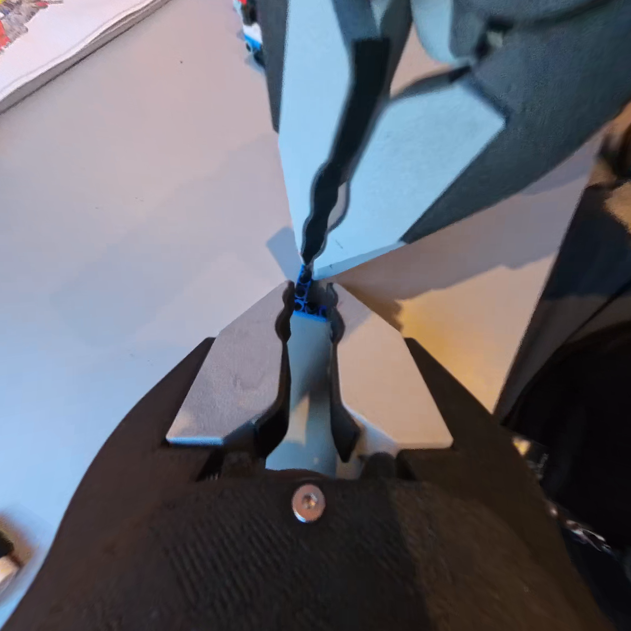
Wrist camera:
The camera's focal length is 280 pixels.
The distance from the camera to the blue L-shaped lego beam at (x=305, y=296) is one hundred fifty-one millimetres.
The distance from the camera to the white tabletop at (x=125, y=230) is one hundred sixty-seven millimetres.
The distance from the camera to point (x=399, y=179) is seventy-nine millimetres.
The distance from the camera to point (x=404, y=154) is seventy-four millimetres.
The distance from the camera to point (x=249, y=11) is one hundred seventy-eight millimetres.
